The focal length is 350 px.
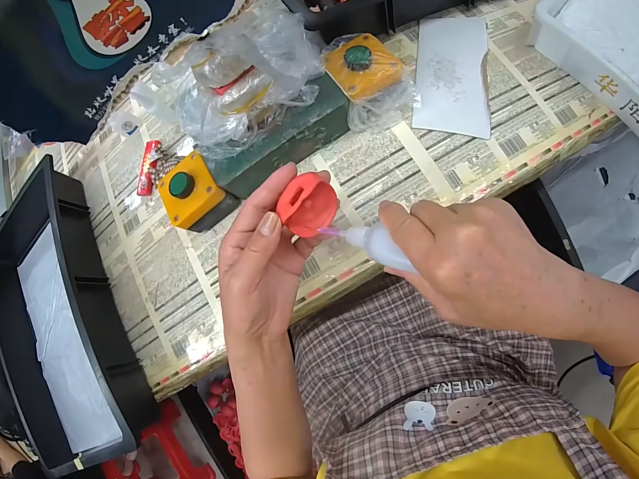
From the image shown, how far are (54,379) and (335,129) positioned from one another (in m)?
0.628

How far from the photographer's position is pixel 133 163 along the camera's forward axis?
463 millimetres

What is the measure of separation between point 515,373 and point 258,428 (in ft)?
1.147

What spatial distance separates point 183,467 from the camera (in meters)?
1.080

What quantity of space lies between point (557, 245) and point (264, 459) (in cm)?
50.7

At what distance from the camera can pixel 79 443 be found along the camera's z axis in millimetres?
430

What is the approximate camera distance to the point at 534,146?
1.089 feet

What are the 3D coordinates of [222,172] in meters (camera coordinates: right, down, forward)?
(-0.102, -0.071, 0.349)

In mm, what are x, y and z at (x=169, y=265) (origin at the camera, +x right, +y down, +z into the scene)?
(-197, 30, 421)

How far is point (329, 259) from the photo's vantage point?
371mm

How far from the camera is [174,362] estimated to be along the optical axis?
40.4 cm

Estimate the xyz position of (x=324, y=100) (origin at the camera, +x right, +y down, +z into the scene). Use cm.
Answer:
(0.4, -14.4, 33.4)

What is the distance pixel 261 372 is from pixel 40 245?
1.789 feet

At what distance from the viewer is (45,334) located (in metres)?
0.472

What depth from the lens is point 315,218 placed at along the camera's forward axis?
0.913 feet

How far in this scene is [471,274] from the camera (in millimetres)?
173
